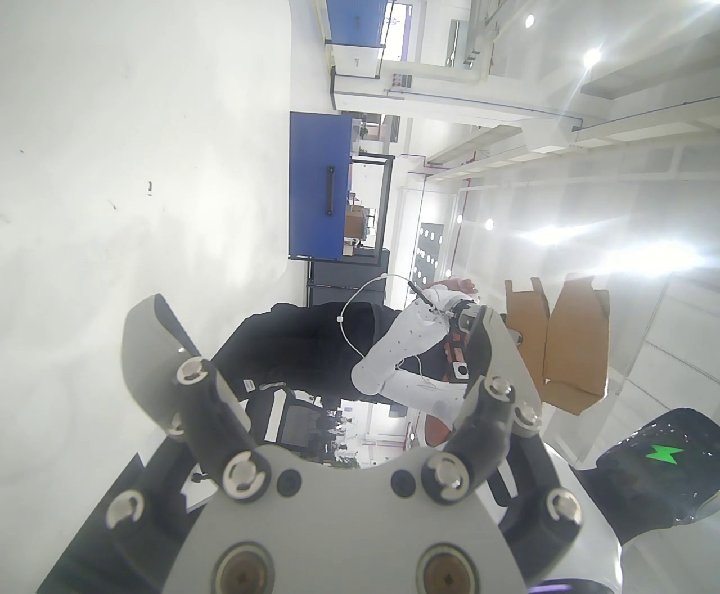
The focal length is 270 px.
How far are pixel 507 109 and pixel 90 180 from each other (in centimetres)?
663.7

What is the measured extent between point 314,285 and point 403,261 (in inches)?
140.92

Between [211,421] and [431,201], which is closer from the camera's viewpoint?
[211,421]

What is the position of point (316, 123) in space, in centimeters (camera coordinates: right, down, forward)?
(-8.9, -47.3, 72.2)

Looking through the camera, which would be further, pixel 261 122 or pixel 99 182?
pixel 261 122

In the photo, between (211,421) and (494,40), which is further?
(494,40)

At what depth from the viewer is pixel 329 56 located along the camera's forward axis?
192.82 inches

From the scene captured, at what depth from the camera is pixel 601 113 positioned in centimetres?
431.8

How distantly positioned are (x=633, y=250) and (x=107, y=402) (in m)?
6.070

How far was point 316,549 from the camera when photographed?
0.154 ft

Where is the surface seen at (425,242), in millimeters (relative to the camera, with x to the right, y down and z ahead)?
(2062, -1467, 7286)

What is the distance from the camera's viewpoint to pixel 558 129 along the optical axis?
4.725 m

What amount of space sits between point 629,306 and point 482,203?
381.7 centimetres

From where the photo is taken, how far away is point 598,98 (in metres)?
4.252

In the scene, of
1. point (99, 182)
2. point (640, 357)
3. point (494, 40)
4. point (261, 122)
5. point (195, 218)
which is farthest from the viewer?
point (494, 40)

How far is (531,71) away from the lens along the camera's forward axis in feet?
14.777

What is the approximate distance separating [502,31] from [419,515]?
22.548ft

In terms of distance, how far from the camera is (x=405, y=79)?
5.045 m

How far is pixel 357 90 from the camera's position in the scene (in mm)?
5270

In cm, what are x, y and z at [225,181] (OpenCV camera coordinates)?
(-16.4, -15.3, 35.2)

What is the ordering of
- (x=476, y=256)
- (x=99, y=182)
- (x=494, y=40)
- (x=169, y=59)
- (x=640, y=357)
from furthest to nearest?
(x=476, y=256)
(x=494, y=40)
(x=640, y=357)
(x=169, y=59)
(x=99, y=182)

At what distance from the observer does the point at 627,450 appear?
0.451 meters

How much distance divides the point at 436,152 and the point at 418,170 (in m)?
0.600
